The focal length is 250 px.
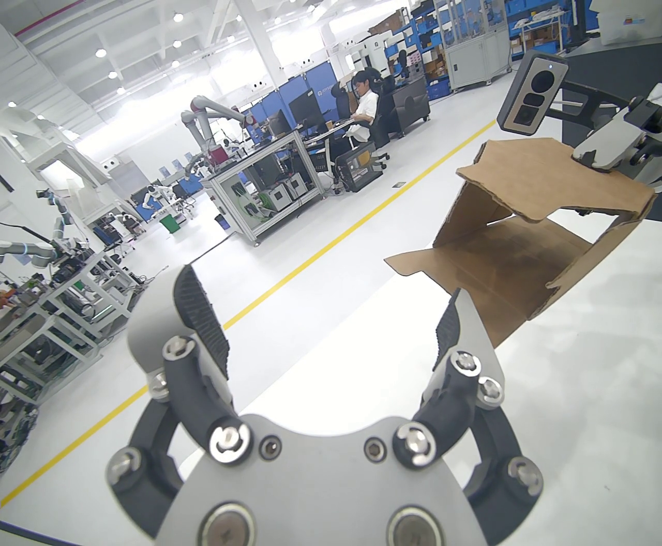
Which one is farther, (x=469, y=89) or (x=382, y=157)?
(x=469, y=89)

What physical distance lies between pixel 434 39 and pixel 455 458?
8687 mm

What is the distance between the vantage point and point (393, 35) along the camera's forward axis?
3756 mm

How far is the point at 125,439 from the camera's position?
158.6cm

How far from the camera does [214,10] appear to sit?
533.4cm

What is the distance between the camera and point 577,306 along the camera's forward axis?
0.372 m

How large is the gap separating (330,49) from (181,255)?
22.538 ft

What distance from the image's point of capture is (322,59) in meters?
6.686

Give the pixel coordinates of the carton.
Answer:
[518,257]

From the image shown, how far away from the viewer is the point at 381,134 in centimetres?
398.7

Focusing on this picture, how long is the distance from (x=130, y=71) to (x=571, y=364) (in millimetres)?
9648

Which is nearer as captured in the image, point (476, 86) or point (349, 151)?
point (349, 151)

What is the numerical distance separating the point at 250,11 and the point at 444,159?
6230mm

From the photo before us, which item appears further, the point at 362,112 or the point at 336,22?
the point at 336,22

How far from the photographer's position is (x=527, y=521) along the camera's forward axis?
0.760 feet

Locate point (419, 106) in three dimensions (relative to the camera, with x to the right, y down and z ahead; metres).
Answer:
(1.579, -2.760, 3.920)

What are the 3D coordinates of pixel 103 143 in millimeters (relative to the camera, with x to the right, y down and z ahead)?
(-6046, -3638, 6364)

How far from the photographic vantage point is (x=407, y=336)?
0.480 m
